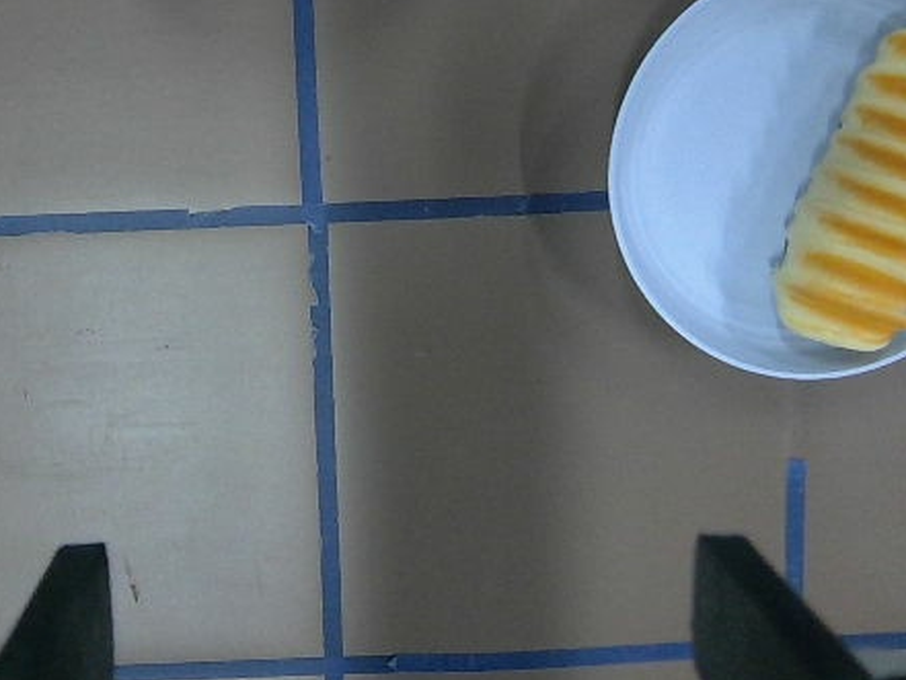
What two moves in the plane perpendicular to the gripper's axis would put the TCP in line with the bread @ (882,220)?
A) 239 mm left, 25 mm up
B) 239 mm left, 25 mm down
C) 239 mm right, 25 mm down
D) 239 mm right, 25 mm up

D

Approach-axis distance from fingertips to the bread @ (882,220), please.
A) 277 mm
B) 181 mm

A

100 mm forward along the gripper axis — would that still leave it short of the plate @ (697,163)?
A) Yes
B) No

A

